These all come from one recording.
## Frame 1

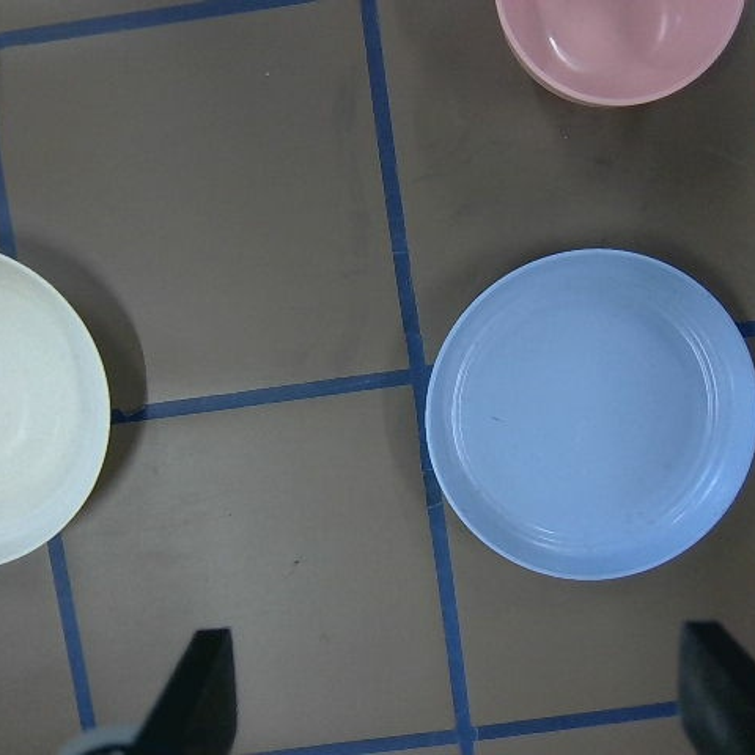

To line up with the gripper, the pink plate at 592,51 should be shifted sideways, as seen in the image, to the left.
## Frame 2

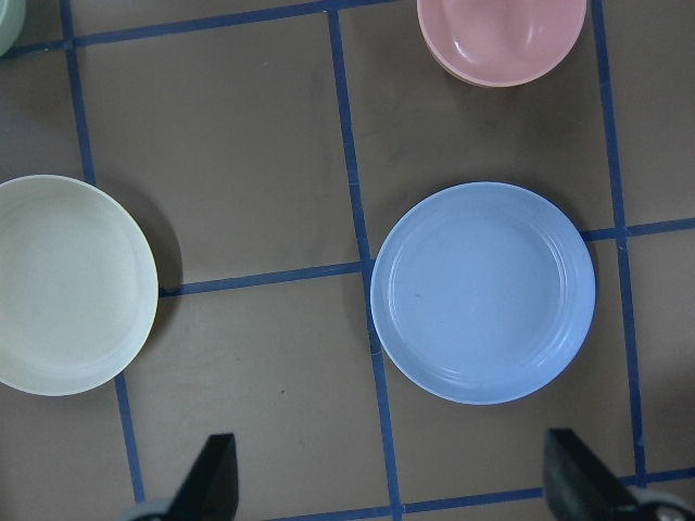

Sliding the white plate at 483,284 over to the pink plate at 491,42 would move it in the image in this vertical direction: up.
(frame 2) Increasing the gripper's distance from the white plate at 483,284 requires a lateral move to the left.
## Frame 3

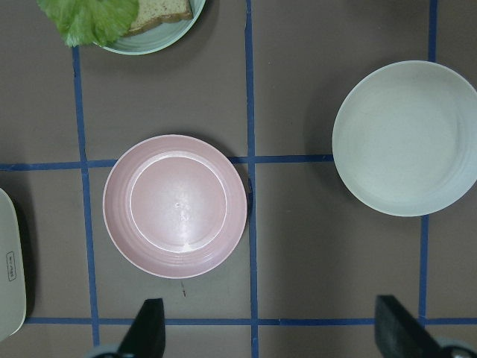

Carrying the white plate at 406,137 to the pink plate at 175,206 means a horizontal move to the left in the frame.
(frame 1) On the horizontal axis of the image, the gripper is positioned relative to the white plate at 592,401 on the left.
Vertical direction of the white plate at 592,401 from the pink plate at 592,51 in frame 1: down
